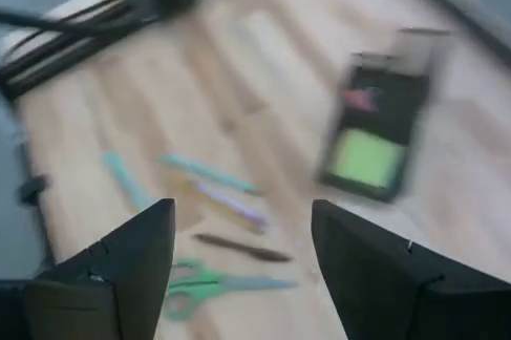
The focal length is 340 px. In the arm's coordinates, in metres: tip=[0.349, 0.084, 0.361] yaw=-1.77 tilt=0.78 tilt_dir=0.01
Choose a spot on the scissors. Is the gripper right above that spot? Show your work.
Scissors: at (221, 282)
Spot straight below the gripper: (277, 275)
Gap right in the image ≈ -0.074 m
Gap up in the image ≈ -0.009 m
Image right, in the arm's axes = (cos(yaw), sin(yaw)) = (cos(-1.77), sin(-1.77)) = (-0.198, -0.980)
Image up, in the arm's axes = (-sin(yaw), cos(yaw)) = (0.980, -0.198)
Move = gap right · image right + gap up · image up = -0.074 · (-0.198, -0.980) + (-0.009) · (0.980, -0.198) = (0.006, 0.074) m
Goal = tip + move = (0.349, 0.084) + (0.006, 0.074) = (0.355, 0.158) m
Length of the move = √(0.006² + 0.074²) = 0.074 m
Lined up (within 0.02 m)? 0.074 ≥ 0.02, so no
